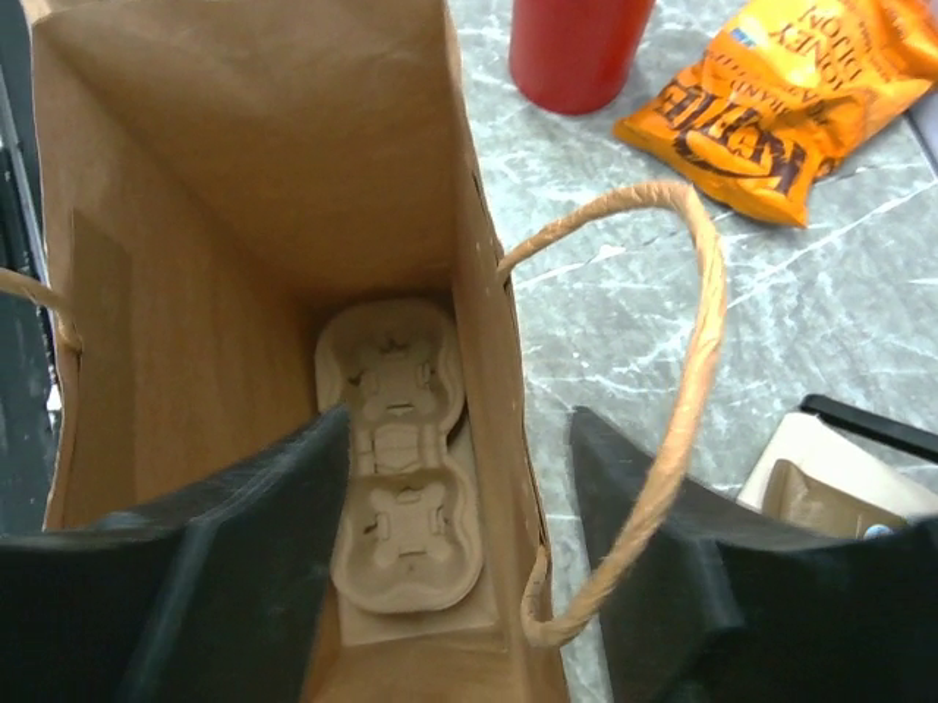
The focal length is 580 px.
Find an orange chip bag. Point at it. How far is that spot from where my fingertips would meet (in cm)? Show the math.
Where the fingertips would meet: at (459, 419), depth ≈ 14.9 cm
Orange chip bag: at (799, 79), depth ≈ 46.6 cm
Ahead = object depth - fingertip depth = 46.6 - 14.9 = 31.7 cm
Right of the fingertips ≈ 26.7 cm
Down from the fingertips ≈ -23.8 cm
Distance = sqrt(ahead^2 + right^2 + down^2) = sqrt(31.7^2 + 26.7^2 + (-23.8)^2) = 47.8 cm
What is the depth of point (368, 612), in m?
0.401
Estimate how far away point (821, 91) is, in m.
0.455
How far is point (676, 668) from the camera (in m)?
0.069
